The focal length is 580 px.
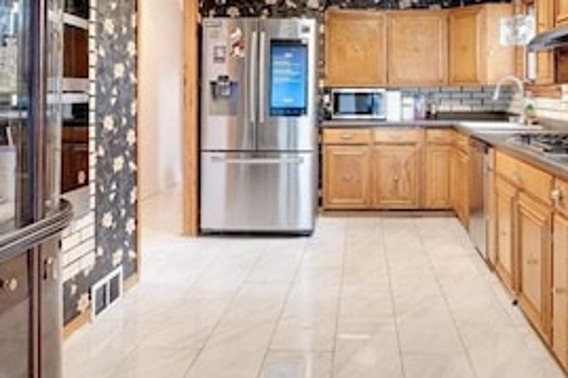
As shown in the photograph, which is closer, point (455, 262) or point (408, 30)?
point (455, 262)

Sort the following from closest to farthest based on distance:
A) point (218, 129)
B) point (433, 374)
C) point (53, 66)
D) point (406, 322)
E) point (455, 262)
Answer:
point (53, 66)
point (433, 374)
point (406, 322)
point (455, 262)
point (218, 129)

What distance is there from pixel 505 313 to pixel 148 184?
4.63 metres

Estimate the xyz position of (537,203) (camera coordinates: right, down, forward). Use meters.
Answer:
(1.21, 0.07, 2.69)

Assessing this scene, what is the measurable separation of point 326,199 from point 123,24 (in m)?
2.73

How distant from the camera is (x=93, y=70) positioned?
10.4 ft

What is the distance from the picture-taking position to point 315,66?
15.7 ft

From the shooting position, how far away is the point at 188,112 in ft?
16.0

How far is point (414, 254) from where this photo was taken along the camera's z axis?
4.33 meters

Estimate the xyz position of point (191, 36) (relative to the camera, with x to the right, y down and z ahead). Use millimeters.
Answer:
(-742, -1261, 4733)

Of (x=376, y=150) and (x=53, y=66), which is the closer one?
(x=53, y=66)

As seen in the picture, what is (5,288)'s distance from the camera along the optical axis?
1653 millimetres

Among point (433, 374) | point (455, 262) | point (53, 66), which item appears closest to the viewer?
point (53, 66)

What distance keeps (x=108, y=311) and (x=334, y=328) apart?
1.25 metres

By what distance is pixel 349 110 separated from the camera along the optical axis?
5.86m

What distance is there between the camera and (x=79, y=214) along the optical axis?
10.2 ft

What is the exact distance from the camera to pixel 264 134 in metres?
4.82

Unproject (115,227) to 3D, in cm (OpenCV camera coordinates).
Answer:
(-95, 19, 359)

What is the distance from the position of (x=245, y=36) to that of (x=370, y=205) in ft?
6.54

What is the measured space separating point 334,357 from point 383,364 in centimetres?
22

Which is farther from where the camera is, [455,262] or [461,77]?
[461,77]

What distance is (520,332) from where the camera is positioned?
2931 millimetres

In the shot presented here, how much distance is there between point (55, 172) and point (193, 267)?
243 cm
